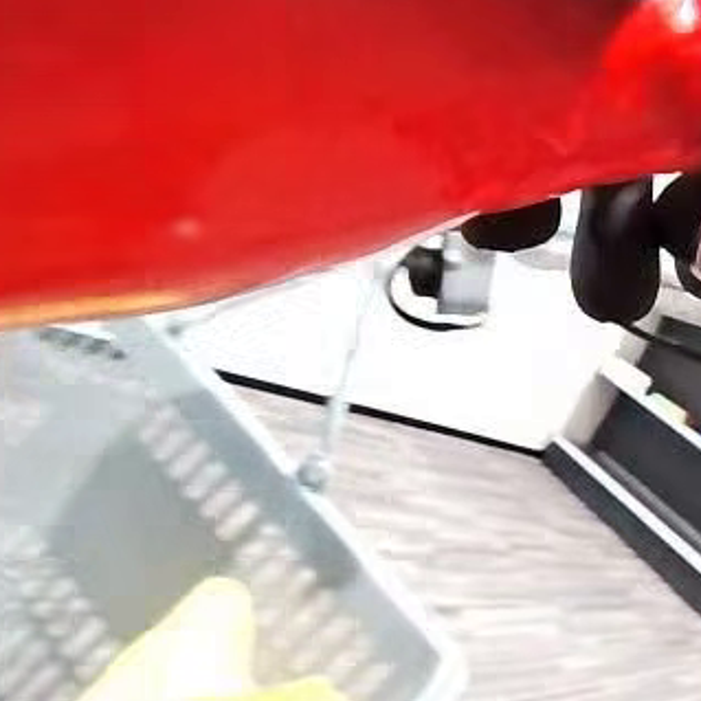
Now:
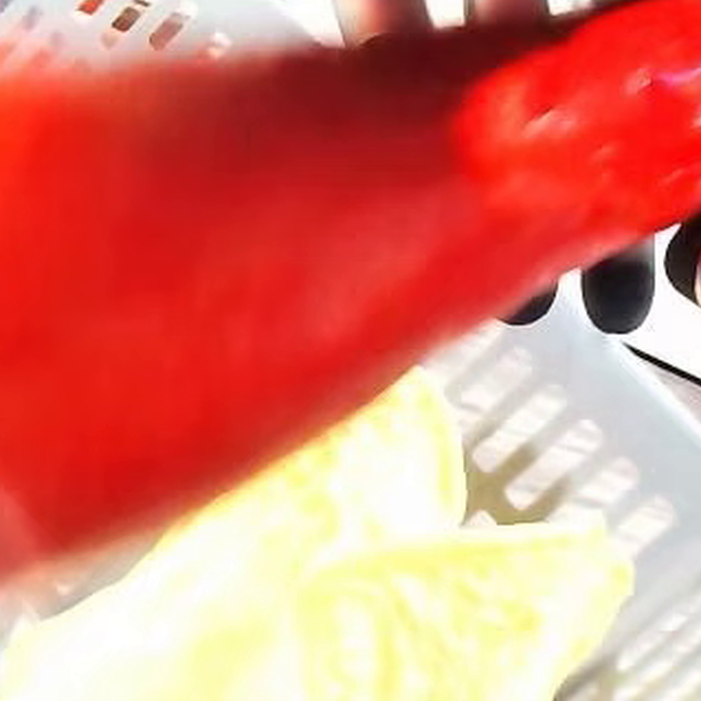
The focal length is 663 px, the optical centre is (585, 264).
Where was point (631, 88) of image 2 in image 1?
moved
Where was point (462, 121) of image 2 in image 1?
moved
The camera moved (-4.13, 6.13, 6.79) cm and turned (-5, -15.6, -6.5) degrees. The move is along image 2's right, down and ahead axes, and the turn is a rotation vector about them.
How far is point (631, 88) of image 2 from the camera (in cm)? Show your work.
In image 1: it moved, so can't triangulate
Depth by eye ≈ 10.1 cm
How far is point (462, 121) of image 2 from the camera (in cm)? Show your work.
In image 1: it moved, so can't triangulate
Depth by eye ≈ 9.3 cm
